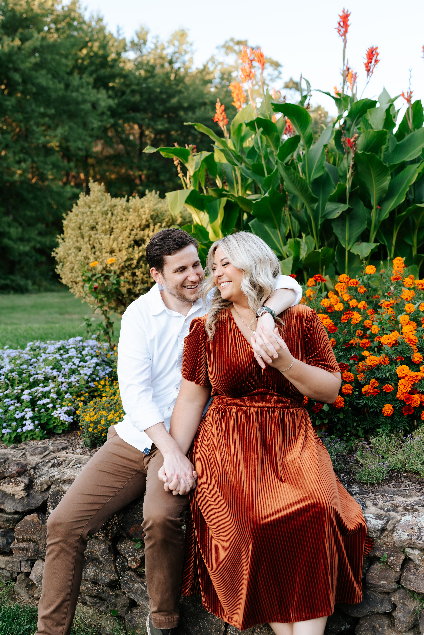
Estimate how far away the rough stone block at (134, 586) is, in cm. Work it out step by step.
Edges: (120, 581), (149, 600)
Actual span: about 16.7 cm
Apparent span = sqrt((149 - 120)^2 + (600 - 581)^2) = 35 px
Focal length: about 470 px
Distance from the camera = focal length * actual span / apparent span = 470 * 16.7 / 35 = 224.3 cm
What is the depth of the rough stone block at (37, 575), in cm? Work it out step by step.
Edges: (41, 559), (38, 587)
Actual span: about 14.8 cm
Apparent span = sqrt((41 - 38)^2 + (587 - 559)^2) = 28 px
Distance from the camera = focal length * actual span / apparent span = 470 * 14.8 / 28 = 248.4 cm
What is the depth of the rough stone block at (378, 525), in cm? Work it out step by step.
Edges: (364, 519), (391, 519)
Actual span: about 10.6 cm
Apparent span = 391 - 364 = 27 px
Distance from the camera = focal length * actual span / apparent span = 470 * 10.6 / 27 = 184.5 cm
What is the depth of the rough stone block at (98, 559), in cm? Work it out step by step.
Edges: (100, 539), (100, 584)
Actual span: about 22.2 cm
Apparent span = 584 - 539 = 45 px
Distance from the camera = focal length * actual span / apparent span = 470 * 22.2 / 45 = 231.9 cm
